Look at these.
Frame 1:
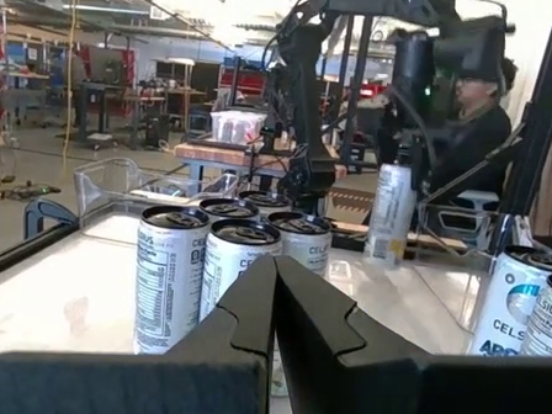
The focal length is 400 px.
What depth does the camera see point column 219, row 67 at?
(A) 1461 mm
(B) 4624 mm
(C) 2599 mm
B
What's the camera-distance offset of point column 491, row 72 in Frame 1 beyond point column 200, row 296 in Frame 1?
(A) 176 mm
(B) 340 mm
A
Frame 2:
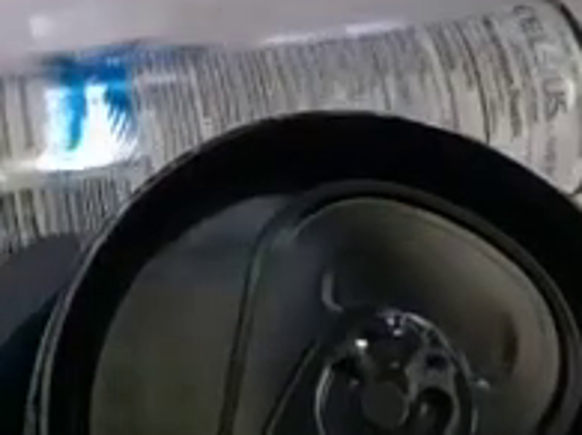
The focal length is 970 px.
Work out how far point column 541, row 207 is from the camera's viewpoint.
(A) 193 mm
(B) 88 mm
B
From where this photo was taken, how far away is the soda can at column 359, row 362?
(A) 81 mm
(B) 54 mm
A
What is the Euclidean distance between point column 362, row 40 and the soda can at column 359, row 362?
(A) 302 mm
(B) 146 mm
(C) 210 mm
B
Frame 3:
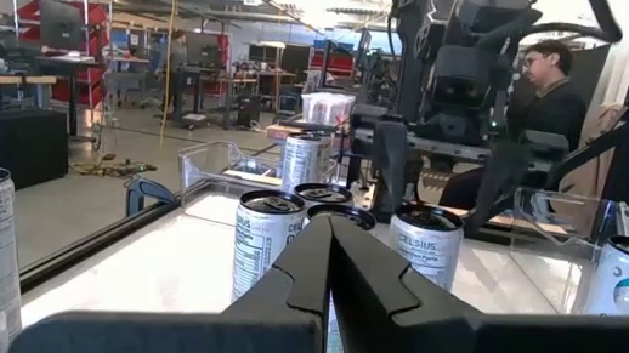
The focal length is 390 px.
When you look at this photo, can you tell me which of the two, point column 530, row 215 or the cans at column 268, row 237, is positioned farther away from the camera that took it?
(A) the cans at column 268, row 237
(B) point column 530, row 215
B
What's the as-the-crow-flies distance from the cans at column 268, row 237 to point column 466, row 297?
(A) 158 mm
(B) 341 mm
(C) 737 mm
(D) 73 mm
B
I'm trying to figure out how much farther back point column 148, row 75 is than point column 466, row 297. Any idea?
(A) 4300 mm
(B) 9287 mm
A
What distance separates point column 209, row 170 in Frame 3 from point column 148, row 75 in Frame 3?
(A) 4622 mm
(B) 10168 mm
A
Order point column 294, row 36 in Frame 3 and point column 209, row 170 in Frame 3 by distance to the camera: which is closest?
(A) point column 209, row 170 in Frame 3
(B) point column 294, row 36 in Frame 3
A
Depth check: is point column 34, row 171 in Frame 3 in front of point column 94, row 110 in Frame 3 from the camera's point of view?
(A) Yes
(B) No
A
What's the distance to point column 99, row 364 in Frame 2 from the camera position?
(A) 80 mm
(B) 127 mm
A
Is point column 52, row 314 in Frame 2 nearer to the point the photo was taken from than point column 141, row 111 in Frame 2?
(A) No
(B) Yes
B
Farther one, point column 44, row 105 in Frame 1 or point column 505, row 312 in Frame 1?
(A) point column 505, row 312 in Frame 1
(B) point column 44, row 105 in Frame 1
B
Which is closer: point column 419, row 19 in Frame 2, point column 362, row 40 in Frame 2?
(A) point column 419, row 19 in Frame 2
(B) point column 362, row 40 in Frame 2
B
